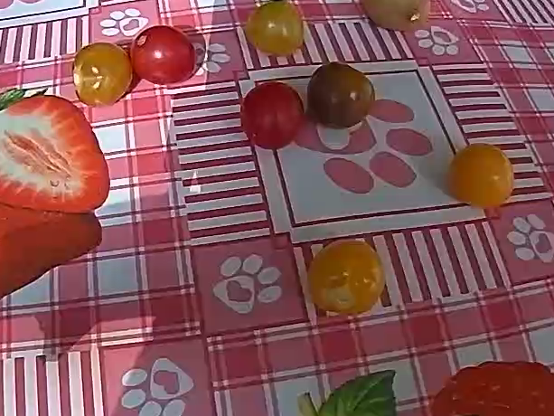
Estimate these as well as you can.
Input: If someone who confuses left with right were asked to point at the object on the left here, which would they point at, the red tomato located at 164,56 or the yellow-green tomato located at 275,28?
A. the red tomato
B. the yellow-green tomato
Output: B.
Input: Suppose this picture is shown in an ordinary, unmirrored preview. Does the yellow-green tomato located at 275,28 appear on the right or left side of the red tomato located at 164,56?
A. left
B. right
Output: B.
